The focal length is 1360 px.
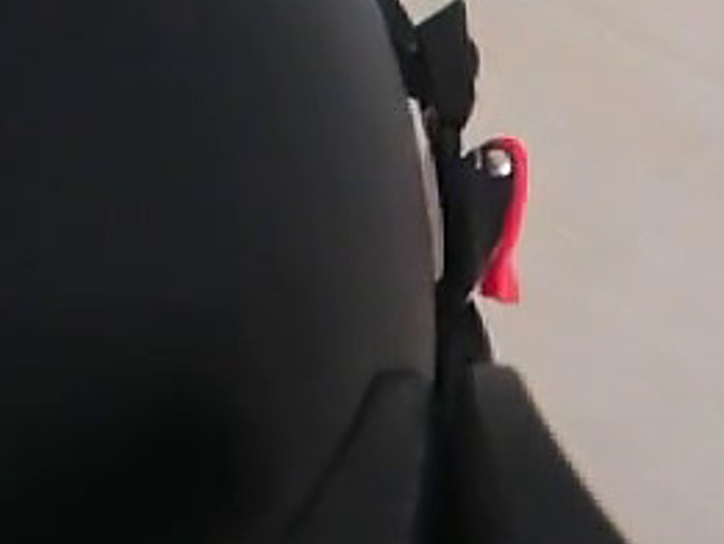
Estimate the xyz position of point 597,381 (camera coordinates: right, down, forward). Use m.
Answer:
(0.088, 0.041, 0.512)

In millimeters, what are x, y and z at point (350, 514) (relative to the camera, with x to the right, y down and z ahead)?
(-1, 16, 92)

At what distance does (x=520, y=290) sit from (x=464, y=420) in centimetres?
42.5

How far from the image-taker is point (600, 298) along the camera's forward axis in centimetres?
53.1

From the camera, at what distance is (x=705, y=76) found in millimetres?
585

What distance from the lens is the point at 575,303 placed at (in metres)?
0.530

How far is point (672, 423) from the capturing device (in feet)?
1.648

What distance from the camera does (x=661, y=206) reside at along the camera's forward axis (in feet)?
1.809

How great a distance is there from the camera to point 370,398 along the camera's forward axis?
0.110 metres

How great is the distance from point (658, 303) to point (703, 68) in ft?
0.403

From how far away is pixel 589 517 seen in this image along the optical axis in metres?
0.092

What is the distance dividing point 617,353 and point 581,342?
0.56 inches

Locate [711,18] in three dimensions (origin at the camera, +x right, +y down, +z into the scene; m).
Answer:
(0.158, -0.114, 0.603)

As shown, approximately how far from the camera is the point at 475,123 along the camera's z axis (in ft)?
1.892

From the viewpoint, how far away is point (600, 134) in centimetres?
57.2
